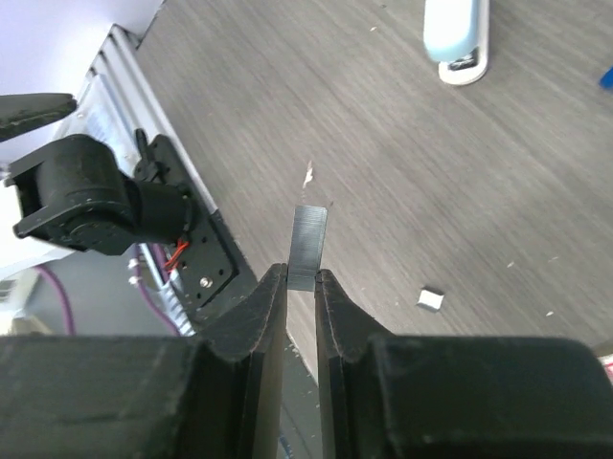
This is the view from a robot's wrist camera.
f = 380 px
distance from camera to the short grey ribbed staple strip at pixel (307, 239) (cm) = 14.5
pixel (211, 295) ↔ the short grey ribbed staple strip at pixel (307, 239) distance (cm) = 25.1
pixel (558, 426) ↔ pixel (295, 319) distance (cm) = 29.8
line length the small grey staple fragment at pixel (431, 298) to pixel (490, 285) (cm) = 3.9
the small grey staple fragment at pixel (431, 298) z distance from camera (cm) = 25.4
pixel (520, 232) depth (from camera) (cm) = 22.8
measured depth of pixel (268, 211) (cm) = 34.2
